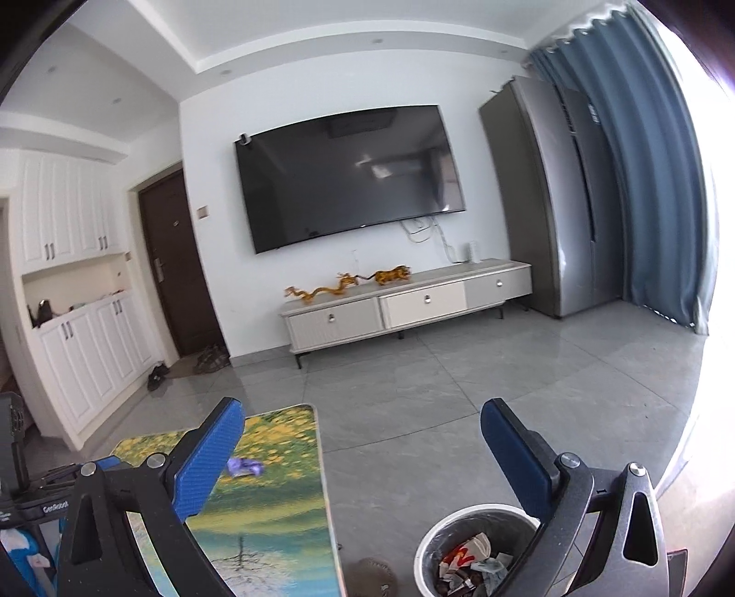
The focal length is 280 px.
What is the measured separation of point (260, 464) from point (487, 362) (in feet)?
4.388

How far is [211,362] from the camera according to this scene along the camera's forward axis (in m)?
2.119

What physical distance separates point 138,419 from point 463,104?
352.6 centimetres

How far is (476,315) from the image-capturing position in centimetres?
209.1

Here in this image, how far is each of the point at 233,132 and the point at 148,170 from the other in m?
1.234

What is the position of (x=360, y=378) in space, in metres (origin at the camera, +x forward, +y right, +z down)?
(1.590, -0.008, 0.333)

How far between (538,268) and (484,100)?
1503 mm

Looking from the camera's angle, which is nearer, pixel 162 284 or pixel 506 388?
pixel 506 388

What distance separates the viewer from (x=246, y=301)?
2.012 meters

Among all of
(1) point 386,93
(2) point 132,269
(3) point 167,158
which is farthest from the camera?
(2) point 132,269

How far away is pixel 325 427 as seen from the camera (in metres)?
1.217

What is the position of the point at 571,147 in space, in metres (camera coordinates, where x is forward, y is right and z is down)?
(1.268, 1.447, -1.189)

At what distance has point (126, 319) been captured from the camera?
2.049 meters

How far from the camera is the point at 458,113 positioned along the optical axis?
1724 millimetres

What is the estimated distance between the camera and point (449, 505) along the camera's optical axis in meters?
0.691

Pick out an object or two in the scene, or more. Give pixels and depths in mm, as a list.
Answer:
- bin (430, 551): 393 mm

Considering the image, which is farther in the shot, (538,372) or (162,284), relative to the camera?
(162,284)

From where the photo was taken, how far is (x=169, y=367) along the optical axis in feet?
8.085
